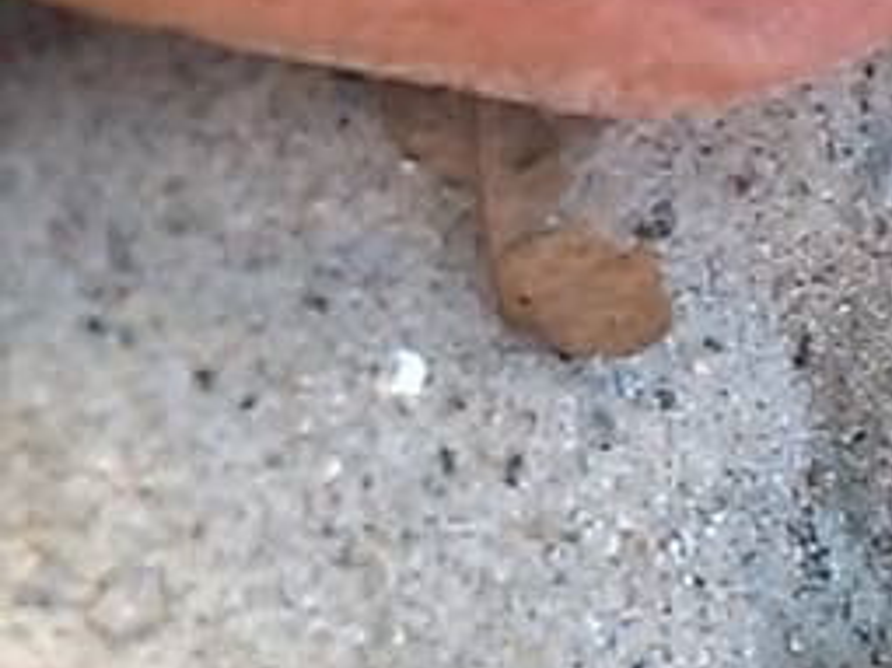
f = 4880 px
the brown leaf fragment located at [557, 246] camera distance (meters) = 0.465
